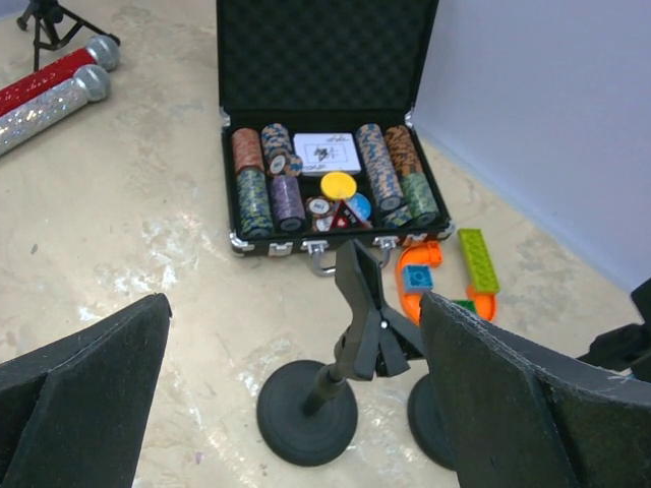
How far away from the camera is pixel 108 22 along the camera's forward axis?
751mm

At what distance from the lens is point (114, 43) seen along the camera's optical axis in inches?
26.42

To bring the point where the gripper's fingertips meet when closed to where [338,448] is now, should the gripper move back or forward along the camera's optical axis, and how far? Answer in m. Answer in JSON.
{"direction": "forward", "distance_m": 0.306}

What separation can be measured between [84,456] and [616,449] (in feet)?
0.299

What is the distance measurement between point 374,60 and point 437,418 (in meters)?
0.489

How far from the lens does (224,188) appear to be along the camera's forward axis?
2.012 feet

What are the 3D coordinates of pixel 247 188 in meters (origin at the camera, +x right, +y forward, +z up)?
(-0.101, 0.566, 0.071)

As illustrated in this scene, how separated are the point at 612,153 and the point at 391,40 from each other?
1.090 ft

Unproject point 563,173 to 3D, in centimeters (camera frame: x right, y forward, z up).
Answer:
(34.0, 65.6, 10.1)

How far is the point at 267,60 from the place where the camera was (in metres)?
0.611

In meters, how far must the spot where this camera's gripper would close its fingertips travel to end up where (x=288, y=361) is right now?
0.373

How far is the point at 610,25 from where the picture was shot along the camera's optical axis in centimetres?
52.7

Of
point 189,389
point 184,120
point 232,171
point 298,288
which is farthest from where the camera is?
point 184,120

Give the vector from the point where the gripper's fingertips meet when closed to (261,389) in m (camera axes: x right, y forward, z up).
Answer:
(-0.059, 0.329, -0.131)

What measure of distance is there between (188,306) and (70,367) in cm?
45.1

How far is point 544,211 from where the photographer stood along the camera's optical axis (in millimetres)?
701

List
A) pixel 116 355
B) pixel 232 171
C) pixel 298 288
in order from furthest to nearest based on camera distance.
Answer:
pixel 232 171, pixel 298 288, pixel 116 355

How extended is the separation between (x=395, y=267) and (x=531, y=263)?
0.210 meters

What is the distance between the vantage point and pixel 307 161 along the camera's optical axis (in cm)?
63.3

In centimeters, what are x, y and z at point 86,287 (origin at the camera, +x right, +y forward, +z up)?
(-28.2, 50.1, -5.1)

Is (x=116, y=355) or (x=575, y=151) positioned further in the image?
(x=575, y=151)

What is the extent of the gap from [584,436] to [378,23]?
25.42 inches

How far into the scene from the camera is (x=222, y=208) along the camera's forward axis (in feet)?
1.950

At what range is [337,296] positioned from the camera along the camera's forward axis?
1.838 feet

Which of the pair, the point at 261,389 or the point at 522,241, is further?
the point at 522,241

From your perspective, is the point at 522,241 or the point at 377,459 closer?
the point at 377,459

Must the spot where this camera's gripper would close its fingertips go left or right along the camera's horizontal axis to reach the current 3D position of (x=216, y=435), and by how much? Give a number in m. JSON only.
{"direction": "left", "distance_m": 0.102}
